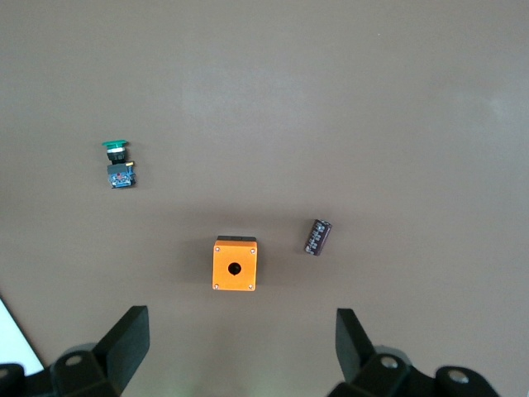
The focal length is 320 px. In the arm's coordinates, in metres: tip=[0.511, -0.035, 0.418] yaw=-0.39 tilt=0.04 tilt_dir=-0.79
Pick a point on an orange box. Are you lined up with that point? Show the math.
Orange box: pixel (234, 252)
Where the gripper would land: (248, 201)
Offset right in the picture ≈ -0.025 m
Offset up in the picture ≈ -0.077 m
Picture right, in the arm's axes = (cos(yaw), sin(yaw)) = (cos(-0.39), sin(-0.39)) = (0.925, -0.380)
Picture up, in the arm's axes = (-sin(yaw), cos(yaw)) = (0.380, 0.925)
Move = offset right * picture right + offset up * picture up = -0.025 * (0.925, -0.380) + (-0.077) * (0.380, 0.925) = (-0.052, -0.062) m
Target = tip + move = (0.511, -0.035) + (-0.052, -0.062) = (0.459, -0.097) m
Length of the move = sqrt((-0.052)^2 + (-0.062)^2) = 0.081 m
Lined up (within 0.02 m)? 0.081 >= 0.02, so no
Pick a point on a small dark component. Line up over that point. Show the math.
Small dark component: pixel (320, 231)
Where the gripper would land: (248, 201)
Offset right in the picture ≈ 0.127 m
Offset up in the picture ≈ -0.053 m
Picture right, in the arm's axes = (cos(yaw), sin(yaw)) = (cos(-0.39), sin(-0.39)) = (0.925, -0.380)
Picture up, in the arm's axes = (-sin(yaw), cos(yaw)) = (0.380, 0.925)
Move = offset right * picture right + offset up * picture up = 0.127 * (0.925, -0.380) + (-0.053) * (0.380, 0.925) = (0.097, -0.097) m
Target = tip + move = (0.511, -0.035) + (0.097, -0.097) = (0.608, -0.132) m
Length of the move = sqrt(0.097^2 + (-0.097)^2) = 0.137 m
Lined up before the move (within 0.02 m)? 0.137 >= 0.02, so no
